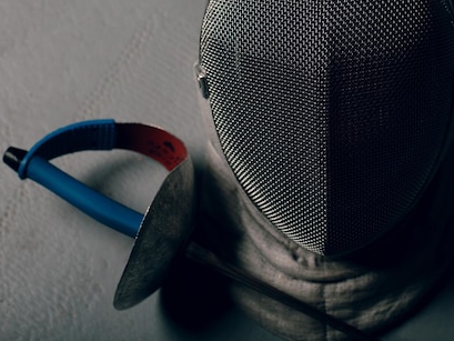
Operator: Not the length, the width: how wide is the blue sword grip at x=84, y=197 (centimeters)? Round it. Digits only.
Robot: 2
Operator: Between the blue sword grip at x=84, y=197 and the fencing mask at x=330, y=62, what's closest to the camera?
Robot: fencing mask
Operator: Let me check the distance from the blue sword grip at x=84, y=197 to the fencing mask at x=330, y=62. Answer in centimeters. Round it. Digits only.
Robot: 29
